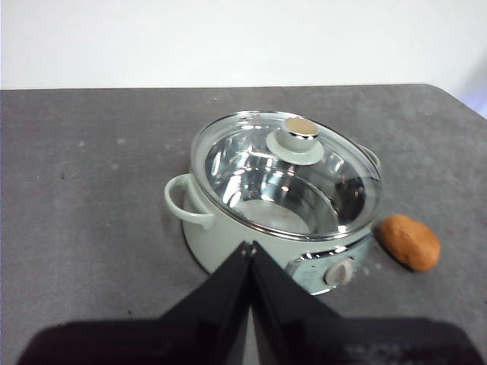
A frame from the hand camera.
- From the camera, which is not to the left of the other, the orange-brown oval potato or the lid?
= the orange-brown oval potato
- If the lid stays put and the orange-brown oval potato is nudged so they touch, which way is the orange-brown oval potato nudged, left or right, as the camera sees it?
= left
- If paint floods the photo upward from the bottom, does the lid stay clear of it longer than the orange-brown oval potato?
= yes
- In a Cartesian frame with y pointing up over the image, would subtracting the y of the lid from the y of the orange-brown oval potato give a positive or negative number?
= negative
